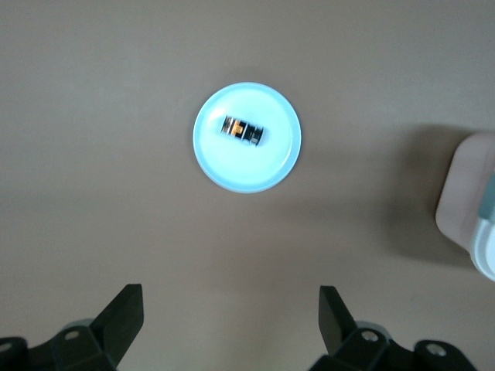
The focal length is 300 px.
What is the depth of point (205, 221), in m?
0.562
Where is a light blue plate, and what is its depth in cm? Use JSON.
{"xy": [243, 166], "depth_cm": 53.5}
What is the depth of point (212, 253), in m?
0.575
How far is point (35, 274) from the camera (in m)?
0.582
